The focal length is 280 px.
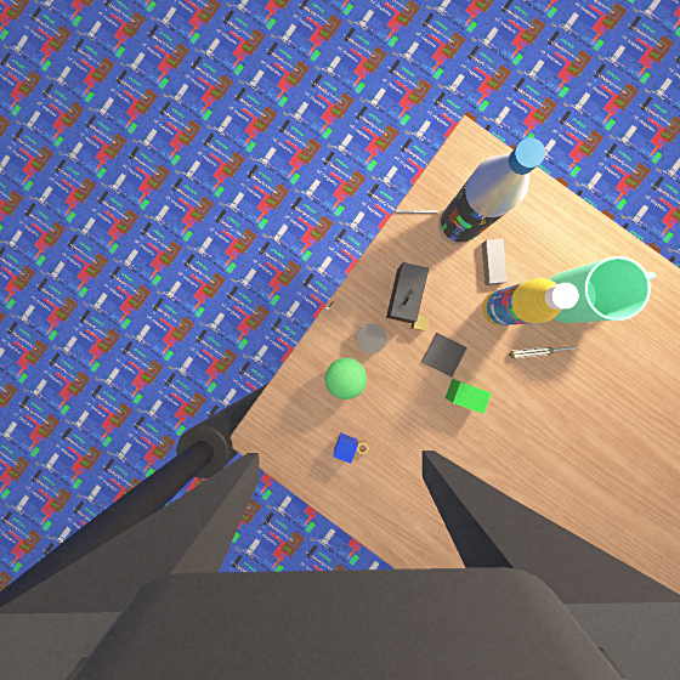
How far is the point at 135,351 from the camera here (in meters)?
1.157

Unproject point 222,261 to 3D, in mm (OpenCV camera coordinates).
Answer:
(-472, -316, 1143)

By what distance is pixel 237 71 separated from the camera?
1.132m

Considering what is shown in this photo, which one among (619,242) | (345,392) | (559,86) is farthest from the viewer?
(559,86)

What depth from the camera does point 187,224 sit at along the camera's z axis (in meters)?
1.145

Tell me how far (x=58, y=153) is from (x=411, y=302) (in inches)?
63.31

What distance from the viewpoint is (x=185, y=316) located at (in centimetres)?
115.0

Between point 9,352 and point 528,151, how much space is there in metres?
1.808

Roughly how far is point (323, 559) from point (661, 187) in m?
1.971

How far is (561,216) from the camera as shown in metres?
0.475

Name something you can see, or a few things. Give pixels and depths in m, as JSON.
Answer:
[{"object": "box", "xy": [404, 284], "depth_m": 0.434}, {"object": "ball", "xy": [345, 379], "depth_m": 0.421}, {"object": "cube", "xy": [345, 448], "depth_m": 0.458}, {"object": "block", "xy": [420, 323], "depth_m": 0.461}, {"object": "cap", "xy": [370, 338], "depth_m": 0.465}, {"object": "tile", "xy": [445, 355], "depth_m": 0.478}]

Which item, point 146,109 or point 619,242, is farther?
point 146,109

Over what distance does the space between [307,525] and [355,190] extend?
1.358 metres

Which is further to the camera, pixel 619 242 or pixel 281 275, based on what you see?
pixel 281 275

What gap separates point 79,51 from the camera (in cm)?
114.8

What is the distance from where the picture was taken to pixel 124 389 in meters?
1.160

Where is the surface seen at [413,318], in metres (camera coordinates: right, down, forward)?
(0.113, -0.033, 0.434)

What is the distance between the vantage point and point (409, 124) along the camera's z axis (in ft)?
3.664
